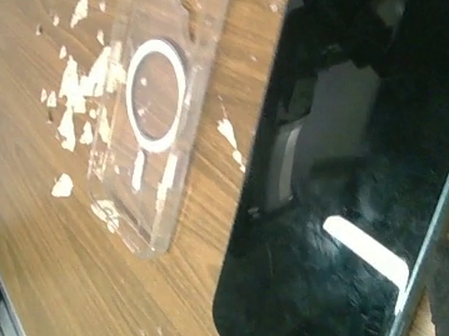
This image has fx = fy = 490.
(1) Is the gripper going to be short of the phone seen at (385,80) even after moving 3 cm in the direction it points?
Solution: yes
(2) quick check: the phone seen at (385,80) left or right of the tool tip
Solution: right
